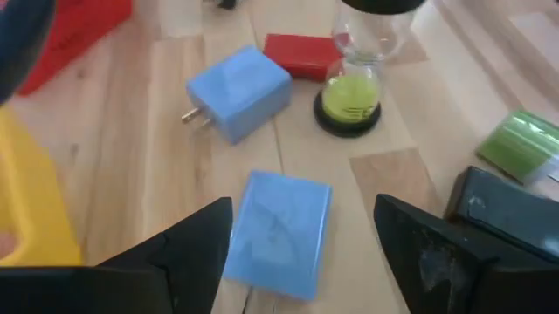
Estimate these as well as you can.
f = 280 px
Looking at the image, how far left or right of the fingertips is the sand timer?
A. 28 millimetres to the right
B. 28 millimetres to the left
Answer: A
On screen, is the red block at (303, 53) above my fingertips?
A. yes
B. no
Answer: A
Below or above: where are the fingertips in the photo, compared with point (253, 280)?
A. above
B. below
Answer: A
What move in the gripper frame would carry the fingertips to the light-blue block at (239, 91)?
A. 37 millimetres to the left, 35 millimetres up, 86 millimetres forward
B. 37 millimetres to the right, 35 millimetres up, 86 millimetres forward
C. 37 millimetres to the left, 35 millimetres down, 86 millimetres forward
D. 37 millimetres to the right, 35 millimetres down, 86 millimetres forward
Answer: A
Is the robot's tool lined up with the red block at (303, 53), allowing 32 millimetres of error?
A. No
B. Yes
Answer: A
